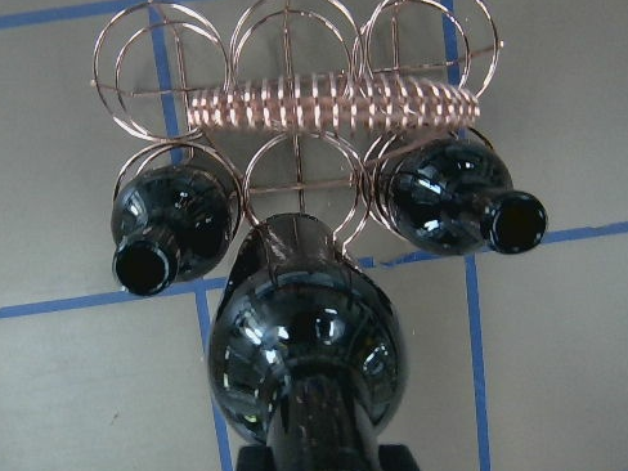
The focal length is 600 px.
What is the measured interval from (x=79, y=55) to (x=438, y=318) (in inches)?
14.86

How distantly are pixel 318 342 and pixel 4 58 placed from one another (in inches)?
16.45

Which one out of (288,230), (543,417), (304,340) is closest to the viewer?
(304,340)

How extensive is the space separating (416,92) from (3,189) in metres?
0.407

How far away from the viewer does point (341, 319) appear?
0.210m

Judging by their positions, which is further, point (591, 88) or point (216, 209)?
point (591, 88)

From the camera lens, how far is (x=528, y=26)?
51.0 centimetres

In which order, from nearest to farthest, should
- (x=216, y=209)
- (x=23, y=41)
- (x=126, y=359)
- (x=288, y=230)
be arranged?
(x=288, y=230) < (x=216, y=209) < (x=23, y=41) < (x=126, y=359)

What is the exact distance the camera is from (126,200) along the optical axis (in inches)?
13.53

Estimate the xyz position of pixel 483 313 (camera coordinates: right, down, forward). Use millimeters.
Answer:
(150, 70, 540)

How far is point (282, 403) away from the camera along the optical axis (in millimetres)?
177

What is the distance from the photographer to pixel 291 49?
0.498 meters

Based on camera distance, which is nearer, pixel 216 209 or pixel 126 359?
pixel 216 209

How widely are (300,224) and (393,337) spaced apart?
0.346 ft

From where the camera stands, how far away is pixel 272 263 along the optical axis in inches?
9.43

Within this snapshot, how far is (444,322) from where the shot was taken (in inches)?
21.21

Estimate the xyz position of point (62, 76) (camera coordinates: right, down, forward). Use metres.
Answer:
(-0.206, -0.130, 0.486)

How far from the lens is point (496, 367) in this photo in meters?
0.548

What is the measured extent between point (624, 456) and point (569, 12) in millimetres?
404

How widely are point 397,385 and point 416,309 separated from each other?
0.321m

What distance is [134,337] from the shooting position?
51.9 cm

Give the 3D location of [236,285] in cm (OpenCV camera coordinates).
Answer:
(-3.2, 2.1, 24.6)

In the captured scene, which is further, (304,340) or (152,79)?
(152,79)
